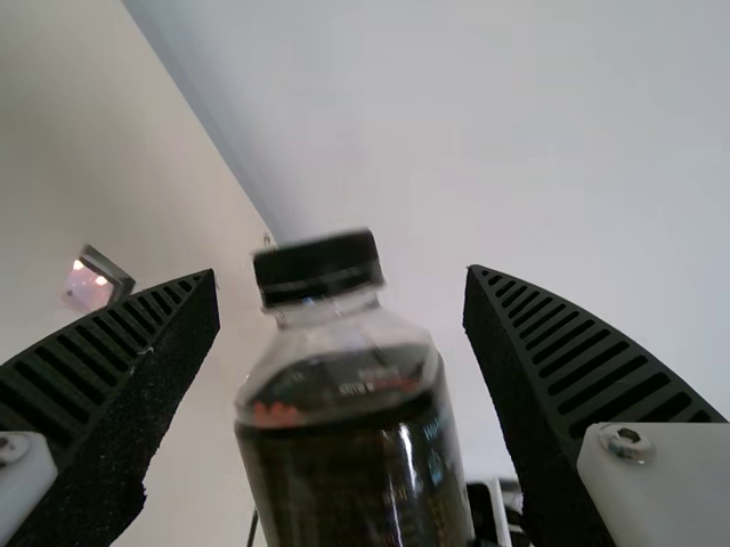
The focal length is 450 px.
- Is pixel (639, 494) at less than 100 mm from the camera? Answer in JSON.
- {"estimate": true}
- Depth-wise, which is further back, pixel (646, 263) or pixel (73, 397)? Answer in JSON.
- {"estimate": "pixel (646, 263)"}
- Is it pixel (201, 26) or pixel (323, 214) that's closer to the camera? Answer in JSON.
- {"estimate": "pixel (201, 26)"}
